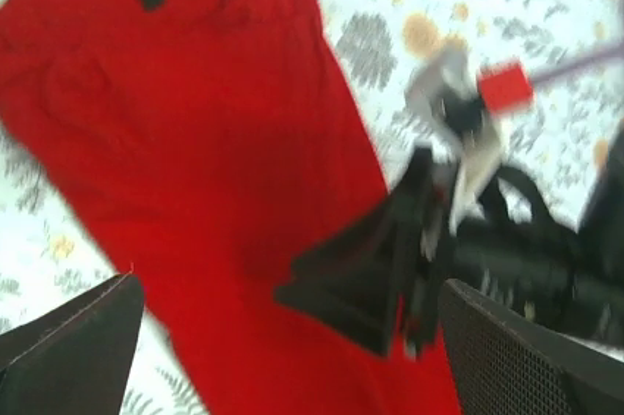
Query: If the red cloth at (193, 123) is the target, which direction of camera turn would worsen the aim, left or right?
[1] right [2] left
Result: [1]
Query: If the red cloth at (193, 123) slid sideways at a constant speed, which way, right or left, would get it out of the photo later?
[1] left [2] right
Result: [2]
